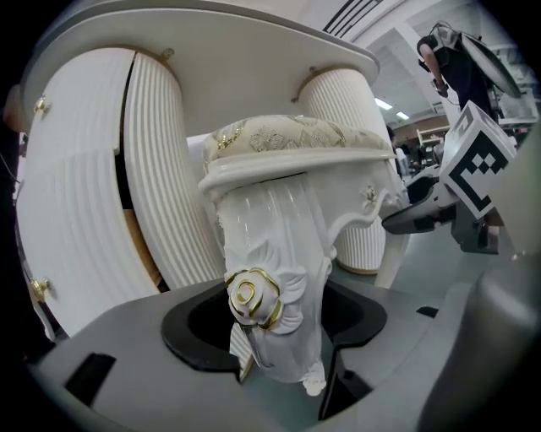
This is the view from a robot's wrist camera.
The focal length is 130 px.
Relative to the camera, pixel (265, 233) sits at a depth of 10.2 centimeters.
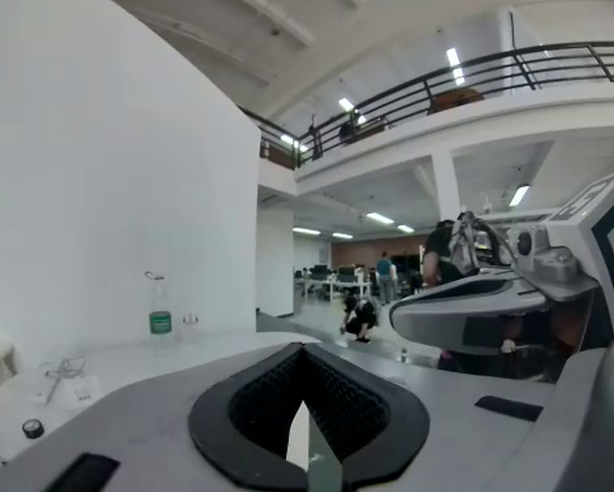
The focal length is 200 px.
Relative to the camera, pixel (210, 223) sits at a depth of 93.3 centimeters.
